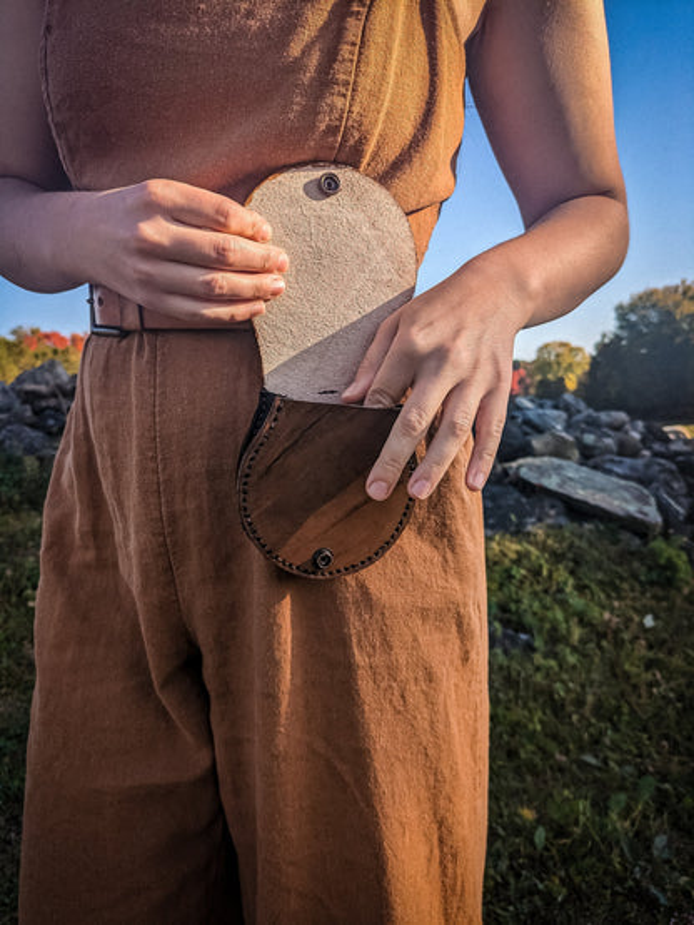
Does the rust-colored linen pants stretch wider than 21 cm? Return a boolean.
True

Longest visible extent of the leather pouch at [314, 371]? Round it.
About 26 cm

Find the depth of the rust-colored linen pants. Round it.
About 44 cm

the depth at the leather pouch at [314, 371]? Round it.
About 40 cm

